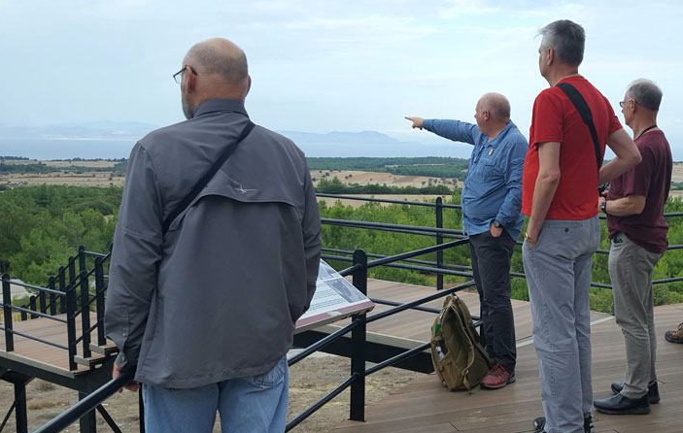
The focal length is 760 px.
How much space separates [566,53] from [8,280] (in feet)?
28.8

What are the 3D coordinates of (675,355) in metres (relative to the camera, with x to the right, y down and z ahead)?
(2.51, 1.05, 5.56)

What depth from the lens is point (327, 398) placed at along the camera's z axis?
4032 millimetres

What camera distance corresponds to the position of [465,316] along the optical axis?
4.91 metres

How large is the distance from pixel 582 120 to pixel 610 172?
0.53 meters

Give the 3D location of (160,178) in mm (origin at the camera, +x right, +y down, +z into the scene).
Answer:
(-465, -99, 2001)

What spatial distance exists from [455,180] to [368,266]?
178ft

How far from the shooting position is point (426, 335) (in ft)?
23.2

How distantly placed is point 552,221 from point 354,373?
62.8 inches

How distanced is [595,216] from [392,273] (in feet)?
47.1

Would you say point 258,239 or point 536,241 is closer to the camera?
point 258,239

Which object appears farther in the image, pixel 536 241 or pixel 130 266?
pixel 536 241

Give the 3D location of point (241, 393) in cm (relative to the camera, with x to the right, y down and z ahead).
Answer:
(-29, 51, 220)

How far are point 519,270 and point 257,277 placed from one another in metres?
20.5

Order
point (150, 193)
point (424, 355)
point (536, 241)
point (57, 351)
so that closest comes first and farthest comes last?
point (150, 193)
point (536, 241)
point (424, 355)
point (57, 351)

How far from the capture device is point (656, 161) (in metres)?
4.03

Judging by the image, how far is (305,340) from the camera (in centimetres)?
898

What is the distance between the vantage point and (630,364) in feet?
13.6

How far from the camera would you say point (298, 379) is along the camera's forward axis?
15.8 m

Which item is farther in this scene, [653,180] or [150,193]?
[653,180]

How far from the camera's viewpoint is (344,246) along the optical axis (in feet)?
70.6

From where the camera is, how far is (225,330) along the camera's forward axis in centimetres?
207

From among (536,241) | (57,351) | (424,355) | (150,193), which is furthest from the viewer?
(57,351)
